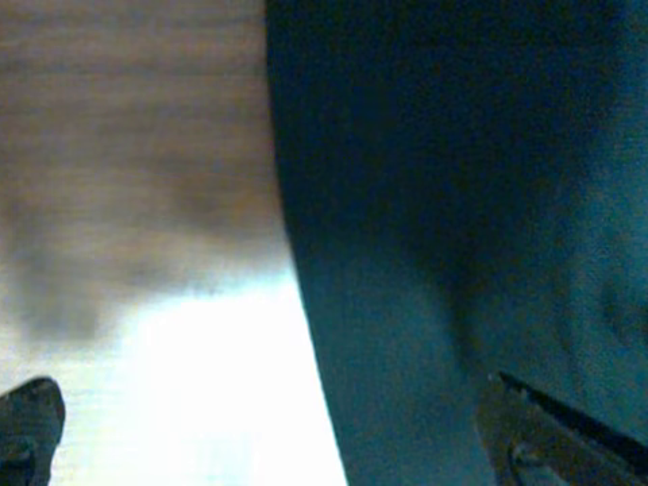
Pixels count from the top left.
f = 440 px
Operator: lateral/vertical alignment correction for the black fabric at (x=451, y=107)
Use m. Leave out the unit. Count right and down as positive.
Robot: 0.039, -0.057
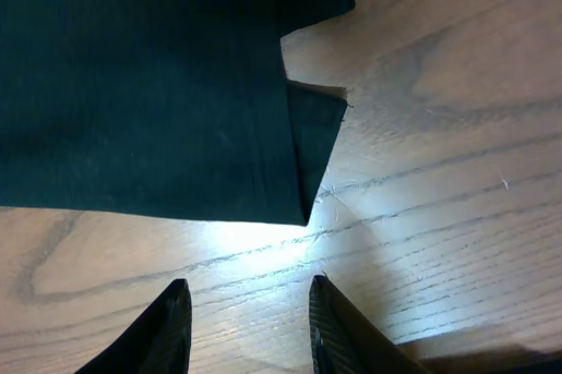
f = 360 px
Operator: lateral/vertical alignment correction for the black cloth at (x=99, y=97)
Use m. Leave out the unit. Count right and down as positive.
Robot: -0.064, -0.039
